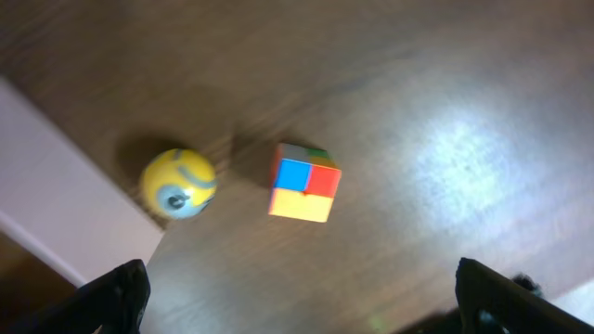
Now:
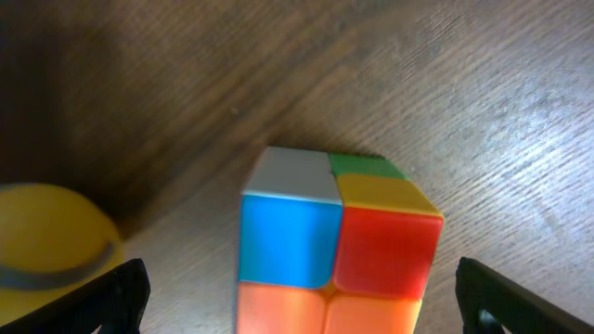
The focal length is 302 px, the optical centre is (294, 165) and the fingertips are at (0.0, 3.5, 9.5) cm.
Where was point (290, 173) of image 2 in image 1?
[293, 154]
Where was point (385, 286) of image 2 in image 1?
[322, 191]
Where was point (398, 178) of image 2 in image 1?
[328, 158]
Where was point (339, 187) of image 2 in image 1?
[310, 159]
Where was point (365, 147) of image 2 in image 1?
[319, 146]
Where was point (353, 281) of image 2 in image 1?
[312, 189]
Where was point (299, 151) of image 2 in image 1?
[293, 145]
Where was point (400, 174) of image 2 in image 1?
[328, 157]
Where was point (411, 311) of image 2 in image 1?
[329, 201]
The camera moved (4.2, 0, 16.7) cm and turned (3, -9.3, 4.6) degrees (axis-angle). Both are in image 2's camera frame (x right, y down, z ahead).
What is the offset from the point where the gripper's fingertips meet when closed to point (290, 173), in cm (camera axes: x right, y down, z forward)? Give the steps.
Same point in image 1: (293, 154)
Lens distortion: small
Without the rotation = (293, 154) rotated by (-3, 9.3, -4.6) degrees = (342, 168)
Parallax in x = 342 - 290 = 52 px
Pixels from centre = 342 - 294 = 48 px
Depth = (focal length × move right - pixels from centre × move ahead) / parallax = (302 × 4.2 - 48 × 16.7) / 52 = (1268.4 - 801.6) / 52 = 466.8 / 52 = 9.0 cm
Right of the camera = (x - centre x) × depth / focal length = (290 - 294) × 9.0 / 302 = -0.1 cm
Down from the camera = (y - centre y) × depth / focal length = (173 - 165) × 9.0 / 302 = 0.2 cm
Offset = (right, down, depth) - fingertips = (-0.1, 0.2, 9.0) - (0.0, 3.5, 9.5) = (-0.1, -3.3, -0.5) cm
If I closed now, would that point be between the fingertips? no
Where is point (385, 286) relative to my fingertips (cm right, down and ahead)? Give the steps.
Same point in image 1: (322, 191)
Lens distortion: small
Without the rotation = (322, 191) rotated by (-3, 9.3, -4.6) degrees = (376, 204)
Parallax in y = 204 - 286 = -82 px
Pixels from centre = 204 - 165 = 39 px
Depth = (focal length × move down - pixels from centre × move ahead) / parallax = (302 × 0 - 39 × 16.7) / (-82) = (0 - 651.3) / (-82) = -651.3 / (-82) = 7.9 cm
Right of the camera = (x - centre x) × depth / focal length = (385 - 294) × 7.9 / 302 = 2.4 cm
Down from the camera = (y - centre y) × depth / focal length = (286 - 165) × 7.9 / 302 = 3.2 cm
Offset = (right, down, depth) - fingertips = (2.4, 3.2, 7.9) - (0.0, 3.5, 9.5) = (2.4, -0.3, -1.6) cm
If I closed now, would that point be between the fingertips? maybe
